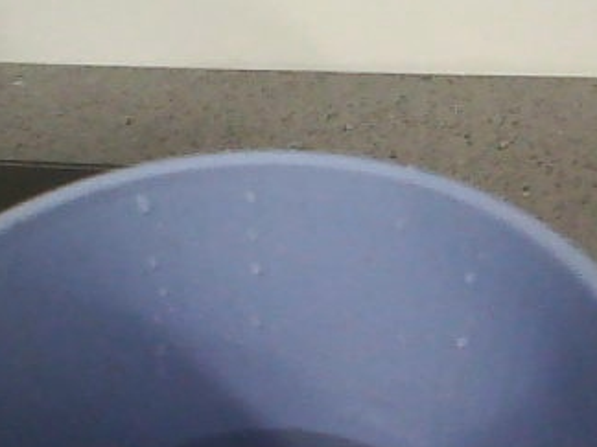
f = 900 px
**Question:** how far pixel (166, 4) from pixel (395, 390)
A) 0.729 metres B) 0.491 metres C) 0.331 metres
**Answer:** C)

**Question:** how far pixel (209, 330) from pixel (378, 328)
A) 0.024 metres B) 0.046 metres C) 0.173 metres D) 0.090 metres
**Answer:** A)

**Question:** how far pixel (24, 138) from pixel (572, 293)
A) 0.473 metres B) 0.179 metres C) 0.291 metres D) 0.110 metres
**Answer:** C)

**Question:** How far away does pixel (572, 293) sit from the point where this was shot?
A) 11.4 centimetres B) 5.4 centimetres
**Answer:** A)

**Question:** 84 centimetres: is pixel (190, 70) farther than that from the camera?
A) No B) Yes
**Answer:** A)

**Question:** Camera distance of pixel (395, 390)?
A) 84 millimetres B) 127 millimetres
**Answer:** B)

